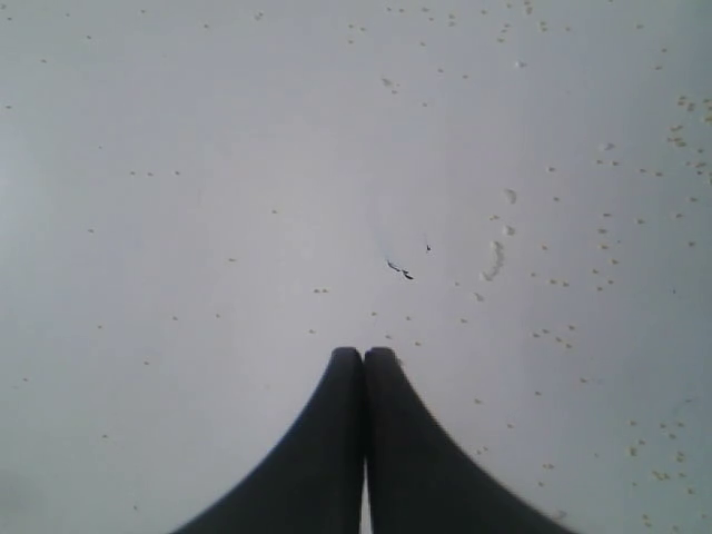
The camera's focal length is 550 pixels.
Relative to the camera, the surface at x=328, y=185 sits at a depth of 26.6 centimetres.
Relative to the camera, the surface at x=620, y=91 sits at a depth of 23.9 centimetres.
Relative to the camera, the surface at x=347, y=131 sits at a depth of 26.5 centimetres.
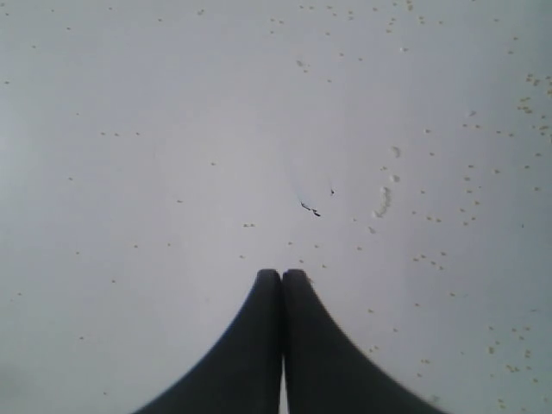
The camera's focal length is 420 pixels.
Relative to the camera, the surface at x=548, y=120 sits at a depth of 23.1 centimetres.
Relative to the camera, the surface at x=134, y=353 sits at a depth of 28.0 centimetres.
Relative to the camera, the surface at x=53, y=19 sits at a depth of 30.2 centimetres.
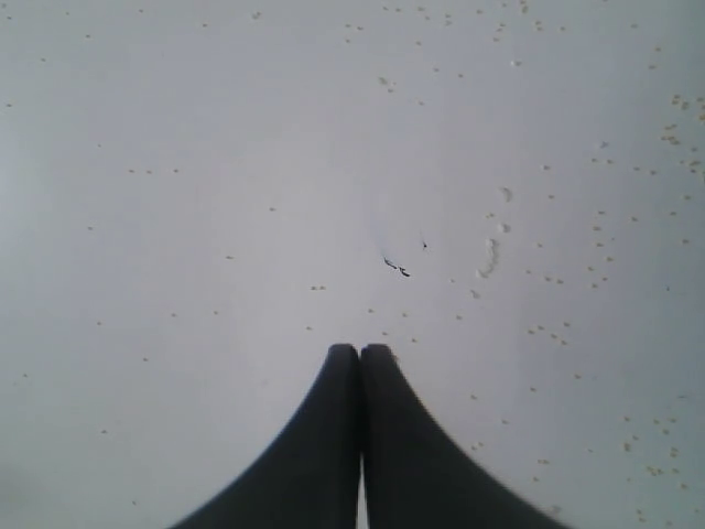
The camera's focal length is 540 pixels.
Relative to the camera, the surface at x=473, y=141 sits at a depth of 25.2 centimetres.
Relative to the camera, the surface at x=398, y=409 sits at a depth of 8.7 centimetres.
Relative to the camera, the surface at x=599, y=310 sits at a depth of 23.7 centimetres.
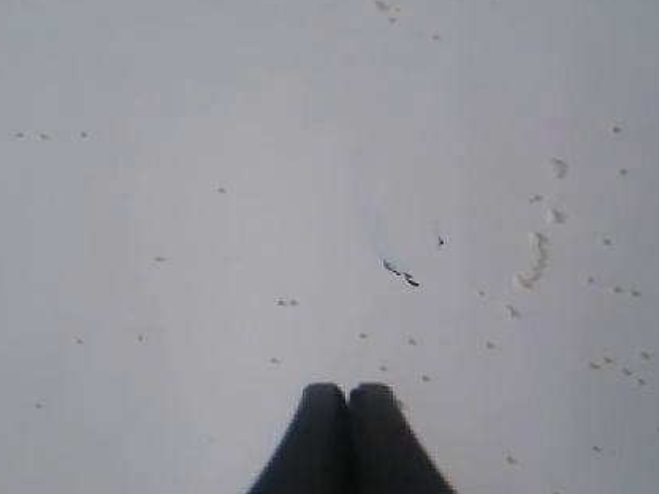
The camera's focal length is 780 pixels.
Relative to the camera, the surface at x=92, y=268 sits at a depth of 28.2 centimetres.
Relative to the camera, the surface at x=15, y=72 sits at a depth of 29.1 centimetres.
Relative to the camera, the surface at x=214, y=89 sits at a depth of 27.3 centimetres.
